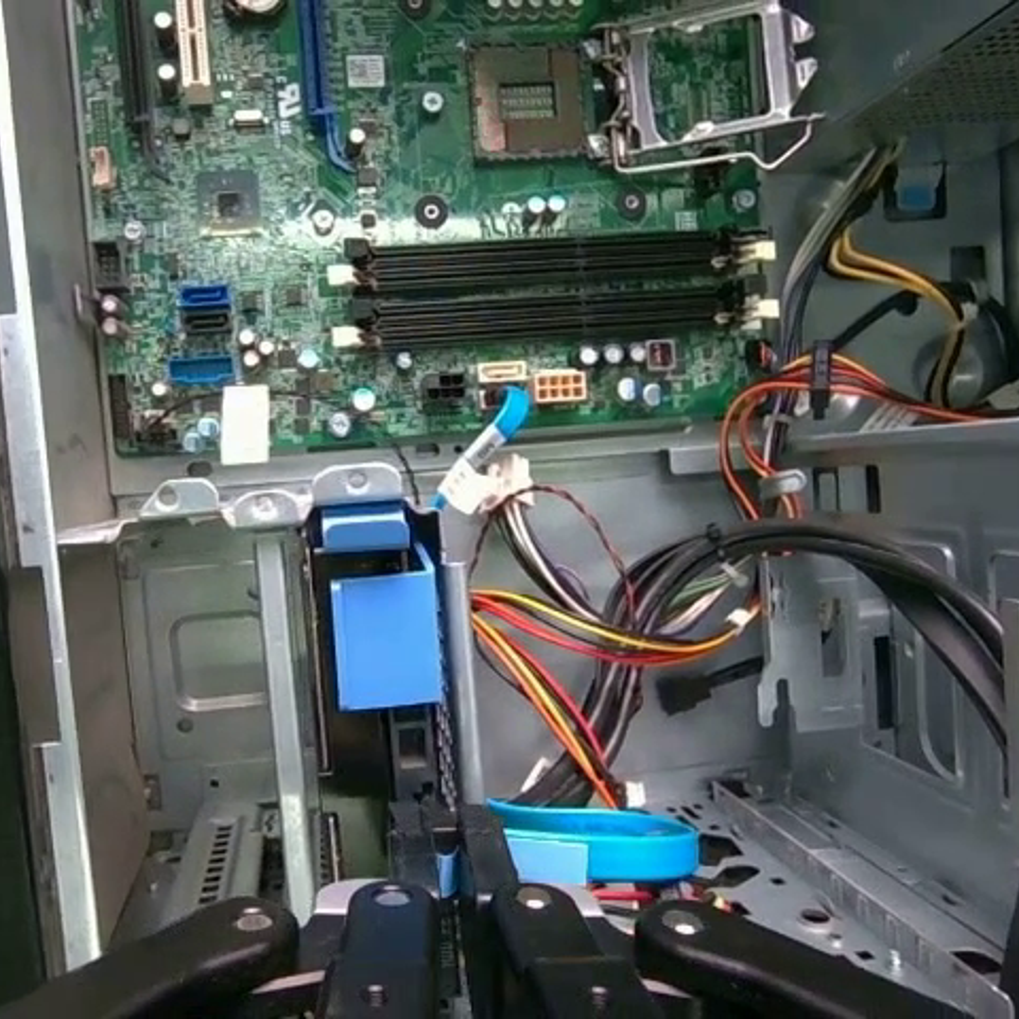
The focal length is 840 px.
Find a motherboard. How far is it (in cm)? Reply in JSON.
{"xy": [361, 211], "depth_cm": 30.3}
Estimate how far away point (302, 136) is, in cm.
30.0
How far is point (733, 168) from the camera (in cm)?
31.4
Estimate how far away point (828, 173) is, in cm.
32.7
